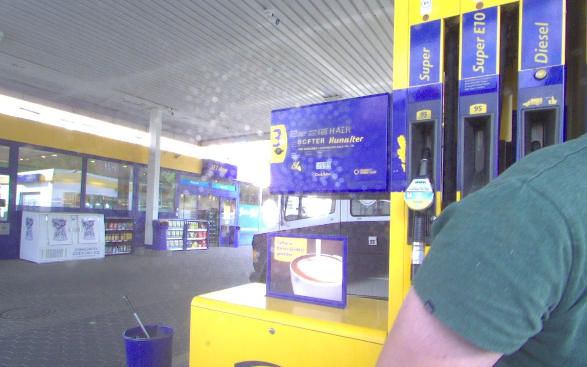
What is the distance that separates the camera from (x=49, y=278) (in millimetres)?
7363

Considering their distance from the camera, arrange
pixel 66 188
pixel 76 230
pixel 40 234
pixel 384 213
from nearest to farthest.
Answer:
pixel 384 213 → pixel 40 234 → pixel 76 230 → pixel 66 188

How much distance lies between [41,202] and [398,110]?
38.5 feet

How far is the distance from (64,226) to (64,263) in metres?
0.94

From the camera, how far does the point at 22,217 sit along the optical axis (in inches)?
368

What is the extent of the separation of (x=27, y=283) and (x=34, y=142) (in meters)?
4.34

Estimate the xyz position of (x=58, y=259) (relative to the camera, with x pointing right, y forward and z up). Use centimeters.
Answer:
(-595, 922, -186)

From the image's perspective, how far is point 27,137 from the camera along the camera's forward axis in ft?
31.1

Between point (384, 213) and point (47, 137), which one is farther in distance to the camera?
point (47, 137)

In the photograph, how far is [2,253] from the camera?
8.92 metres

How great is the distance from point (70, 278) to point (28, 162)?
763 cm

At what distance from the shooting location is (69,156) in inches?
443

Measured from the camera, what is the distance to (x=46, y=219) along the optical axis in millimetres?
9068

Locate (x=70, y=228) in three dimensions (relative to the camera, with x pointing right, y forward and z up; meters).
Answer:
(-5.80, 9.54, -1.13)

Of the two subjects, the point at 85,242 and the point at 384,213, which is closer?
the point at 384,213

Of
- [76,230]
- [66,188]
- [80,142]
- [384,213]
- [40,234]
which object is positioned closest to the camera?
[384,213]

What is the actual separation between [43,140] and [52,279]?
426 centimetres

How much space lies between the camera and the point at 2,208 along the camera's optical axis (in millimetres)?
8988

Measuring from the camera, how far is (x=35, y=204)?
10.2m

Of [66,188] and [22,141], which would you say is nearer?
[22,141]

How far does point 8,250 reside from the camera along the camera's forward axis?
9037mm

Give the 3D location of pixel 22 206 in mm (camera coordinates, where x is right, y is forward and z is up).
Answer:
(-6997, 9380, -562)

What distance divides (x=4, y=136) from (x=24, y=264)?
10.1 ft
